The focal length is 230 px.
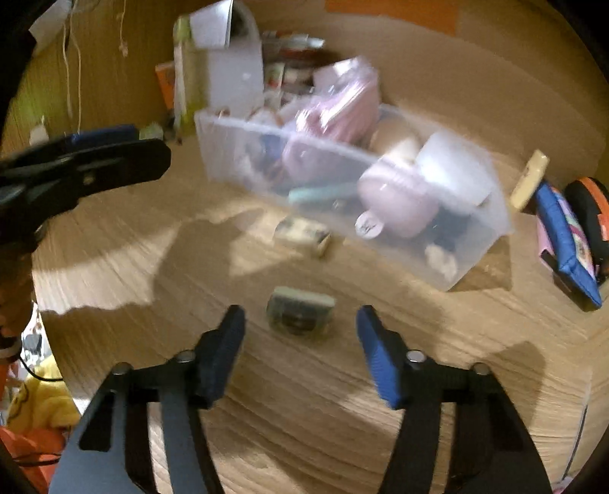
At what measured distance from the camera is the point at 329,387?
0.112 m

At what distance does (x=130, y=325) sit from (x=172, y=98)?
0.411 metres

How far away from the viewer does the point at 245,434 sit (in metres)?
0.092

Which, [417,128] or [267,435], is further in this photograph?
[417,128]

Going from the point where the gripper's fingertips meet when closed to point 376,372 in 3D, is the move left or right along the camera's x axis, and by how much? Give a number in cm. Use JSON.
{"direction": "right", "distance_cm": 2.9}

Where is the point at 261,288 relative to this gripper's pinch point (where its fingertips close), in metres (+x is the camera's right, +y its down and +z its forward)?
(-0.027, -0.013, 0.023)

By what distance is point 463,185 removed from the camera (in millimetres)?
132

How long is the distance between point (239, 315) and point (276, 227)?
8.5 centimetres

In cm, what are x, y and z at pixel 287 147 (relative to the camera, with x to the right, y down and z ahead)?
(-0.9, -7.3, 15.0)

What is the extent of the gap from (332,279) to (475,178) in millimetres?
134

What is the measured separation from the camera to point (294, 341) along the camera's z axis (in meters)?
0.129

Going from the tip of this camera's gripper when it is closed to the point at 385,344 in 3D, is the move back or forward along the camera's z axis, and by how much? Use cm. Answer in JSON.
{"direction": "back", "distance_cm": 4.7}

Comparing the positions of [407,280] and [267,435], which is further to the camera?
[407,280]

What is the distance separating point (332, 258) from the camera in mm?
170

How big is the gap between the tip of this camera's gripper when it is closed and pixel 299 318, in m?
0.008

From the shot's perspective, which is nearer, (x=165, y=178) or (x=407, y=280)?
(x=407, y=280)

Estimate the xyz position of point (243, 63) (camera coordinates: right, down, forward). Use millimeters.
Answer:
(-79, -263, 241)

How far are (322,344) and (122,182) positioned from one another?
0.429 feet

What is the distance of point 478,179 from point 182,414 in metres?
0.213

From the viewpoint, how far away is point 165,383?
2.31 inches

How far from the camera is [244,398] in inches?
4.16

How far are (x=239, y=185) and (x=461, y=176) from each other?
0.194 metres

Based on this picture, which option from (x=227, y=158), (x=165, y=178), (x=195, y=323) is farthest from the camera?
(x=165, y=178)

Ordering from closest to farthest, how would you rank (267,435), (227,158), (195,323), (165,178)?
(267,435) < (195,323) < (227,158) < (165,178)

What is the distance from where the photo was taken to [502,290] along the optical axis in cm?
15.2

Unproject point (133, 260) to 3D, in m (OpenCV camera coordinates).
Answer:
(-0.140, 0.007, 0.160)

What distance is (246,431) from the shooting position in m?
0.093
